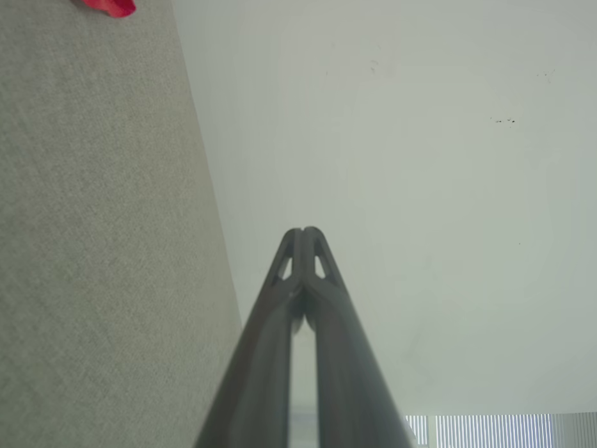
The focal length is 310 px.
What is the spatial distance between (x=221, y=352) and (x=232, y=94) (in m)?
0.42

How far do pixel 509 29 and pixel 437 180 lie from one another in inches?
10.98

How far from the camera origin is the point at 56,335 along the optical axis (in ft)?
0.55

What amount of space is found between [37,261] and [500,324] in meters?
0.91

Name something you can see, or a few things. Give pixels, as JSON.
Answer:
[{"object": "garment", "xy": [111, 4]}]

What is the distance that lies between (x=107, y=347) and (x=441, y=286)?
0.72 metres

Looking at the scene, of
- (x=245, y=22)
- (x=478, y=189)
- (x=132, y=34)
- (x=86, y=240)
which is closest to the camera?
(x=86, y=240)

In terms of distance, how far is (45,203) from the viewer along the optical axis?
0.520ft

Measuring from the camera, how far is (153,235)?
0.25 m

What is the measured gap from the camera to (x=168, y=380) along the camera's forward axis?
273mm

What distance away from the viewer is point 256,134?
1.930 ft

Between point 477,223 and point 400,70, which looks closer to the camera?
point 400,70

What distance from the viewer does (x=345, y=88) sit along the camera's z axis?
53.4 cm

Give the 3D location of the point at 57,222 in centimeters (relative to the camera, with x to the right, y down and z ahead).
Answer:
(-12.4, -0.1, 16.6)

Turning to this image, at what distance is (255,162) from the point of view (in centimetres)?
62.0

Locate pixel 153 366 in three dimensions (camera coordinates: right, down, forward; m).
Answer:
(-0.113, 0.112, 0.252)

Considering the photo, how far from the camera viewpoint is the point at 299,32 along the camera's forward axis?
491 millimetres

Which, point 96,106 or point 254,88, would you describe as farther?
point 254,88
